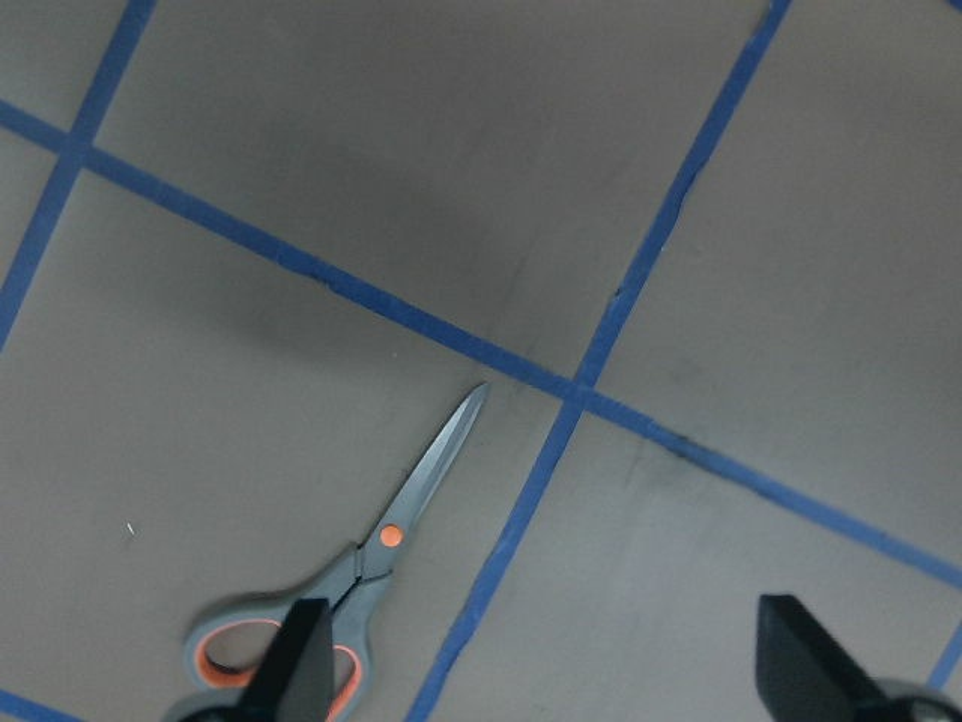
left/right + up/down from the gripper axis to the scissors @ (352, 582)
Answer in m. Go 0.074 meters left and 0.060 meters down.
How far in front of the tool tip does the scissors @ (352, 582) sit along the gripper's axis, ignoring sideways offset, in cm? Looks like 15.4 centimeters.
